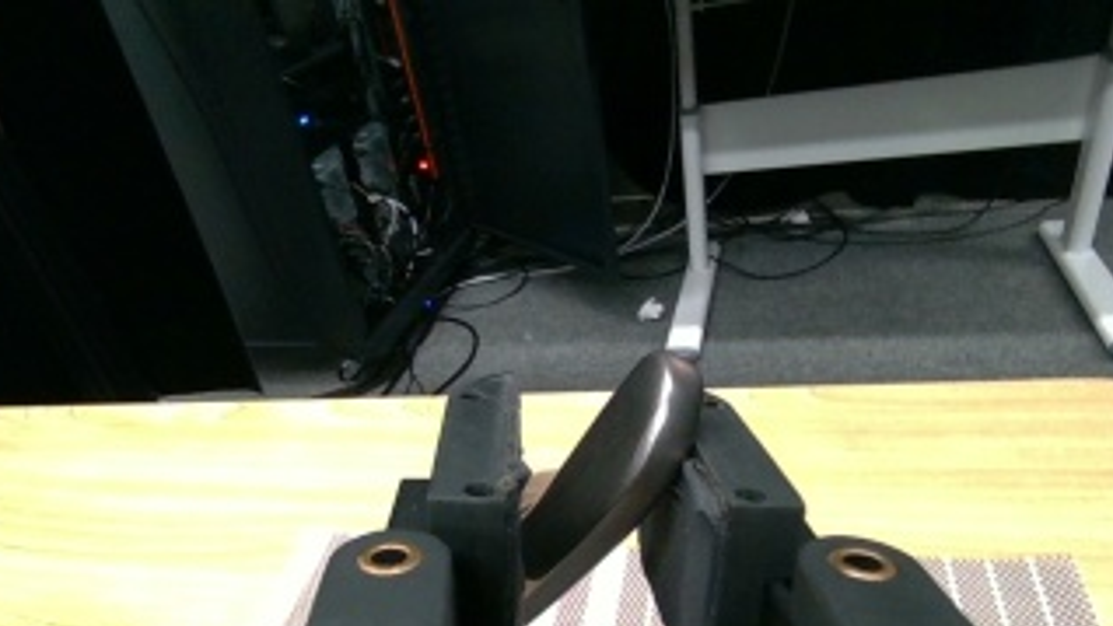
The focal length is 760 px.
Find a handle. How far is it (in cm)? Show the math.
Pixel: (621, 449)
Edges: (563, 463), (643, 519)
Size in pixels = √((643 − 563)² + (519 − 463)²) = 98 px
Actual size ≈ 1.2 cm
Depth = focal length × actual size / size in pixels = 760 × 1.2 / 98 = 9.3 cm
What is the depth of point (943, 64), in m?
1.548
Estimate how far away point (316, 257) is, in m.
1.499
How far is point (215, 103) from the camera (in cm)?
133.8
